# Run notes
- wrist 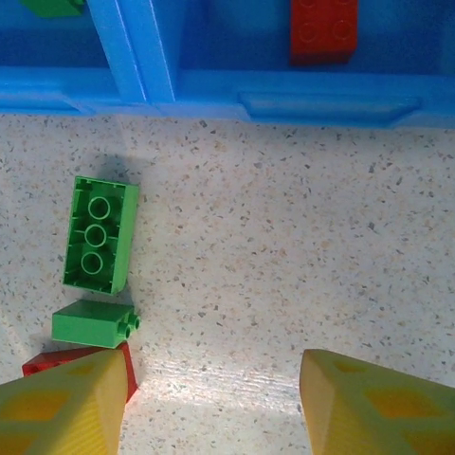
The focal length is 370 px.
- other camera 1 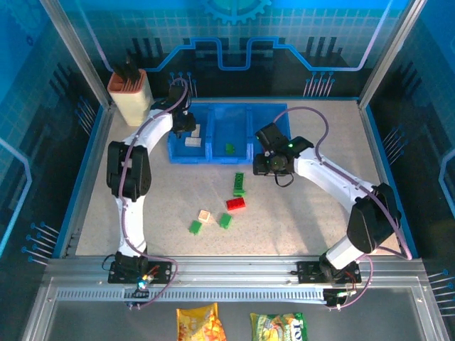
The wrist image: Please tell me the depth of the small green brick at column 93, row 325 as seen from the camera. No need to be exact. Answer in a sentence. Its depth is about 204 millimetres.
